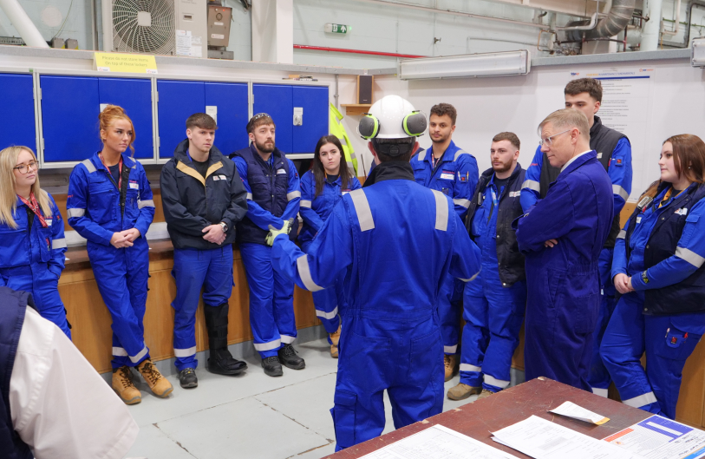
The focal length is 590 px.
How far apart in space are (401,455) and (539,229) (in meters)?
1.61

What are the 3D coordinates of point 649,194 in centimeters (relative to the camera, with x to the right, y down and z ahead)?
(163, -19, 324)

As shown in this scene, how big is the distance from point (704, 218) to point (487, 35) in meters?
8.08

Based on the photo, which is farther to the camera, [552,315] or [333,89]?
[333,89]

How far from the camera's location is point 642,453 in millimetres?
1514

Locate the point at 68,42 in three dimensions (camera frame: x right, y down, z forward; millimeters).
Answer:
(-2425, -1590, 5075)

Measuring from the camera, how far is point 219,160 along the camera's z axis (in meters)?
3.99

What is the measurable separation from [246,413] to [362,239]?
1.94 meters

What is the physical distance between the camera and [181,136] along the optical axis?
4295mm

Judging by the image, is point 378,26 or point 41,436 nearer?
point 41,436

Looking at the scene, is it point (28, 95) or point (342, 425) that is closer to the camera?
point (342, 425)

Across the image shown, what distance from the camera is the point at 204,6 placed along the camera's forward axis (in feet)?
18.4

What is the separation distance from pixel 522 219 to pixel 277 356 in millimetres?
2156

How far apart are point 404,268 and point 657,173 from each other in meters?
2.61

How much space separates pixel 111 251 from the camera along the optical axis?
141 inches

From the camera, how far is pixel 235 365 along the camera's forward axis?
4.17 metres

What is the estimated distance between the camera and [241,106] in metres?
4.58

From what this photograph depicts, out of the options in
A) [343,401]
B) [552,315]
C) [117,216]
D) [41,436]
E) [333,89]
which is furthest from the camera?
[333,89]

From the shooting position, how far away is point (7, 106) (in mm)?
3580

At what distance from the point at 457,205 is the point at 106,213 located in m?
2.26

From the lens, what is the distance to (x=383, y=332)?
214 cm

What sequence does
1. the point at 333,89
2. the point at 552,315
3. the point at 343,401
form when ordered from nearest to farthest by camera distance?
the point at 343,401, the point at 552,315, the point at 333,89

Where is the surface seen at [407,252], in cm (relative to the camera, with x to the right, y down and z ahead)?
(20, 9, 217)
